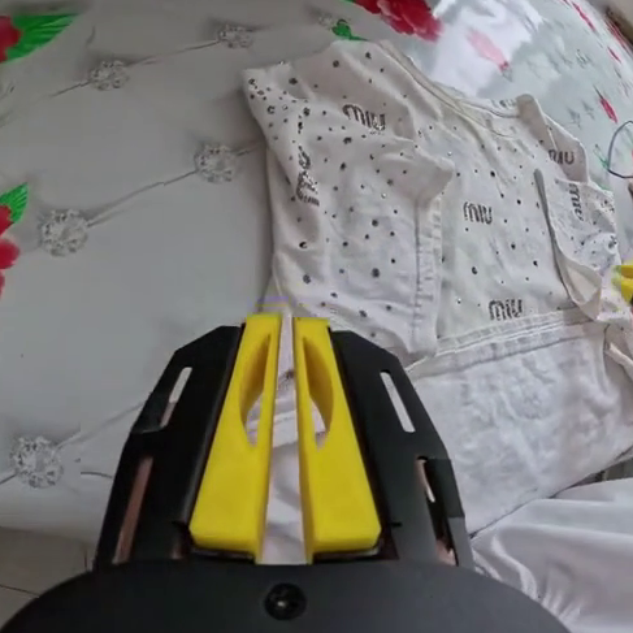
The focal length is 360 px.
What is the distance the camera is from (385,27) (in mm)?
377

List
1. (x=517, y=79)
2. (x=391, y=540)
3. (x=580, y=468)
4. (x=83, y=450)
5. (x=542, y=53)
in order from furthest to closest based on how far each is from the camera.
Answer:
(x=542, y=53), (x=517, y=79), (x=580, y=468), (x=83, y=450), (x=391, y=540)

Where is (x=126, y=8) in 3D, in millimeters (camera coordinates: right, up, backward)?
(-181, 304, -253)

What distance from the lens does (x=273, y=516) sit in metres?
0.233

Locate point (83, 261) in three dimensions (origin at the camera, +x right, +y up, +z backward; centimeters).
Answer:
(-15.7, 3.8, -21.6)

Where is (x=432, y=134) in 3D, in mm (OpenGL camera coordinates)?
(123, 190, -348)

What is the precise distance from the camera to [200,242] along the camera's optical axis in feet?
0.819

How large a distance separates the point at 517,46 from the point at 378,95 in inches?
19.05

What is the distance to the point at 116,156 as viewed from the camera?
0.771ft

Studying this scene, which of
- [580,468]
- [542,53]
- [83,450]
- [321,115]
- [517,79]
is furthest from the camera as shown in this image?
[542,53]

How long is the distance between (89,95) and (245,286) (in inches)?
8.25

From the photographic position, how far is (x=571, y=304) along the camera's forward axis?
1.316 ft

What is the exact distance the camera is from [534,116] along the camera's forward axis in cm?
43.7

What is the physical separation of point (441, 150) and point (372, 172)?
0.105 metres

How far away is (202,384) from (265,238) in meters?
0.194

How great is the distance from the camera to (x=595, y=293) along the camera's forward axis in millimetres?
419

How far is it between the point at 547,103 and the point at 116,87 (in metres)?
0.654

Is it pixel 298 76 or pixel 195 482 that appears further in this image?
pixel 298 76

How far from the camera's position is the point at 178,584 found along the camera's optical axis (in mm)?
46

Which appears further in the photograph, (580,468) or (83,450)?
(580,468)

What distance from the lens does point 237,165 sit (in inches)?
10.64

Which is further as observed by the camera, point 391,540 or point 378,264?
point 378,264

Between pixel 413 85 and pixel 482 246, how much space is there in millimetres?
186
